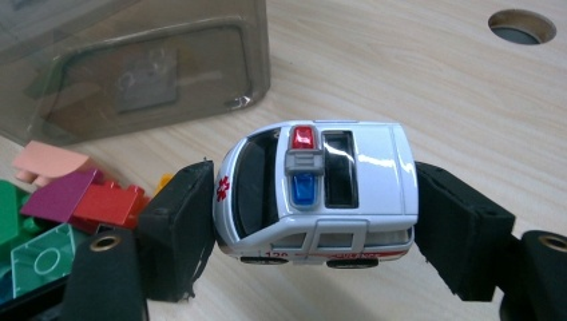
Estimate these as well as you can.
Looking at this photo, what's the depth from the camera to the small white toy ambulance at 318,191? 0.076 m
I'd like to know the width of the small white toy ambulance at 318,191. 0.057 m
